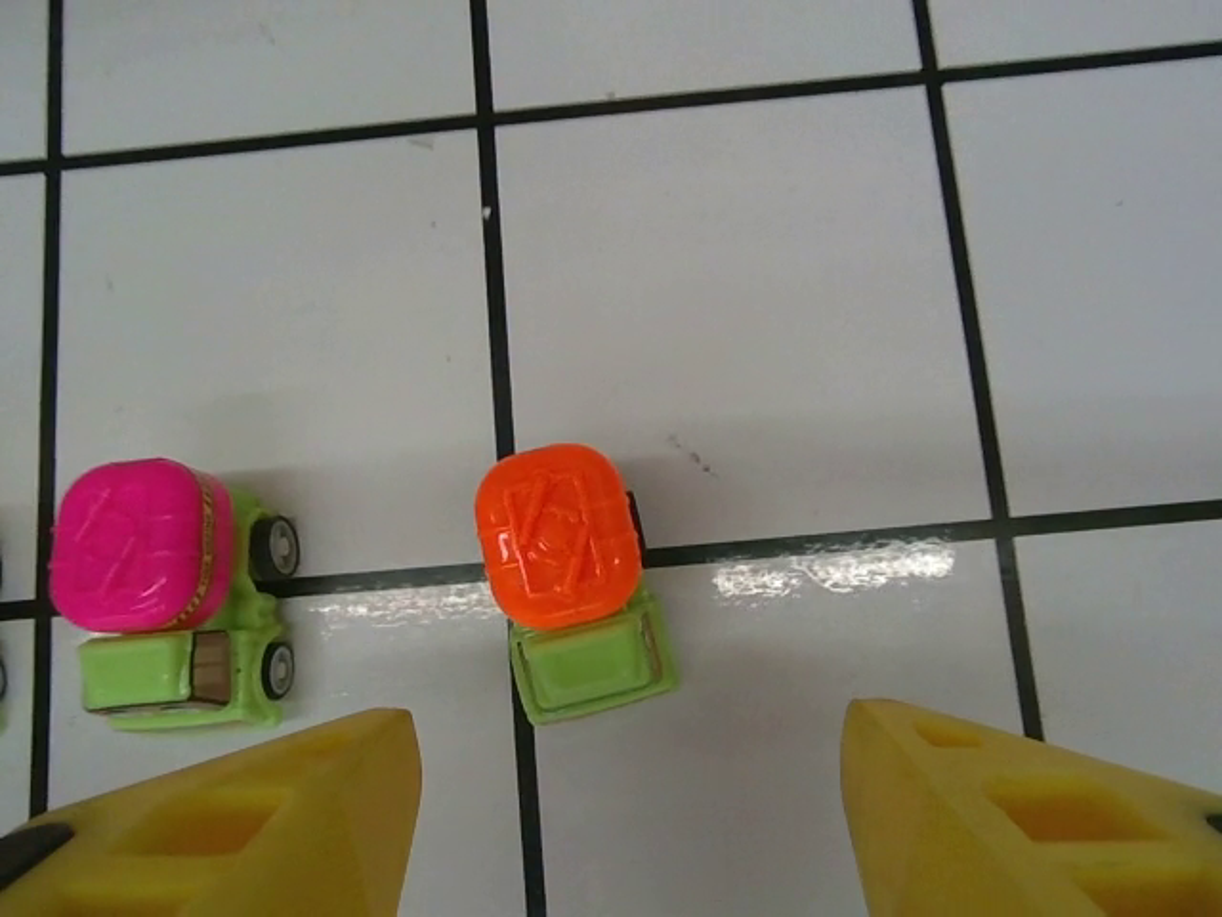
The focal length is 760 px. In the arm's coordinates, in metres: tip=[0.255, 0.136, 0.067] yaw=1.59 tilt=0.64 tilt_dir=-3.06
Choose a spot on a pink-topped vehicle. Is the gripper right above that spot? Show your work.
Pink-topped vehicle: pixel (163, 553)
Where the gripper would land: (636, 705)
Gap right in the picture ≈ -0.078 m
Gap up in the picture ≈ 0.026 m
Picture right, in the arm's axes = (cos(yaw), sin(yaw)) = (cos(1.59), sin(1.59)) = (-0.019, 1.000)
Picture up, in the arm's axes = (-sin(yaw), cos(yaw)) = (-1.000, -0.019)
Move = gap right · picture right + gap up · picture up = -0.078 · (-0.019, 1.000) + 0.026 · (-1.000, -0.019) = (-0.025, -0.078) m
Target = tip + move = (0.255, 0.136) + (-0.025, -0.078) = (0.230, 0.058) m
Length of the move = √((-0.025)² + (-0.078)²) = 0.082 m
Lined up (within 0.02 m)? 0.082 ≥ 0.02, so no
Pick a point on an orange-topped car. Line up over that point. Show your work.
Orange-topped car: pixel (554, 511)
Where the gripper would land: (636, 705)
Gap right in the picture ≈ -0.012 m
Gap up in the picture ≈ 0.031 m
Picture right, in the arm's axes = (cos(yaw), sin(yaw)) = (cos(1.59), sin(1.59)) = (-0.019, 1.000)
Picture up, in the arm's axes = (-sin(yaw), cos(yaw)) = (-1.000, -0.019)
Move = gap right · picture right + gap up · picture up = -0.012 · (-0.019, 1.000) + 0.031 · (-1.000, -0.019) = (-0.031, -0.013) m
Target = tip + move = (0.255, 0.136) + (-0.031, -0.013) = (0.224, 0.123) m
Length of the move = √((-0.031)² + (-0.013)²) = 0.034 m
Lined up to begin with (within 0.02 m)? 0.034 ≥ 0.02, so no
